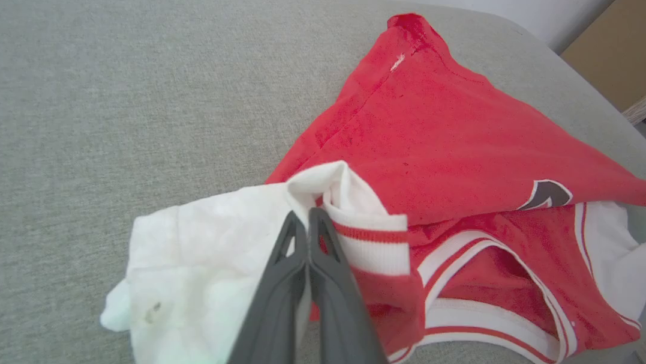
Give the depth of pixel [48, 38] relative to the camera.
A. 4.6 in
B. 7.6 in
B

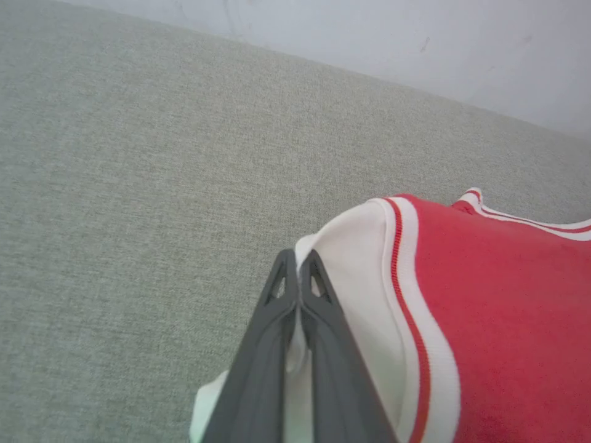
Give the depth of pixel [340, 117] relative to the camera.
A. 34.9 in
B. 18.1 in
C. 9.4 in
C

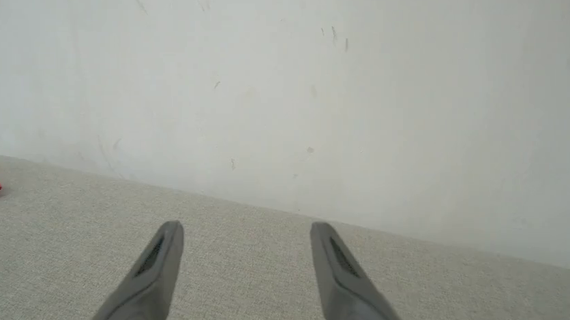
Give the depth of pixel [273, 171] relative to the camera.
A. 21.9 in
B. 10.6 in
A

